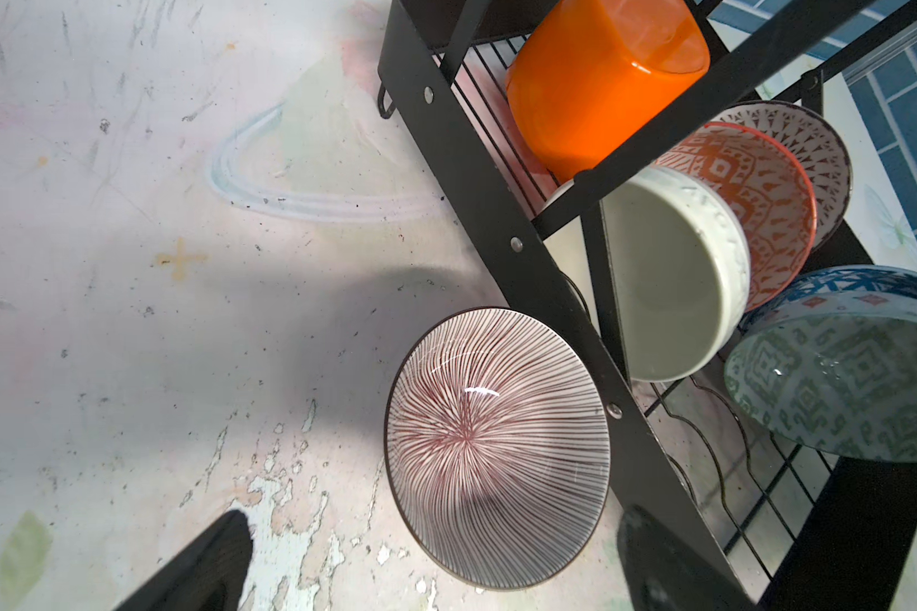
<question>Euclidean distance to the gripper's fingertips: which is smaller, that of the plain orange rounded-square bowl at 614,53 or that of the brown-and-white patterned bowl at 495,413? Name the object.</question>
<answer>the brown-and-white patterned bowl</answer>
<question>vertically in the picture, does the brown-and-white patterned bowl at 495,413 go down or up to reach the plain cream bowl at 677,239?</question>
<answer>up</answer>
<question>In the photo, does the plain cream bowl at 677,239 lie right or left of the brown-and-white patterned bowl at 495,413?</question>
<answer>right</answer>
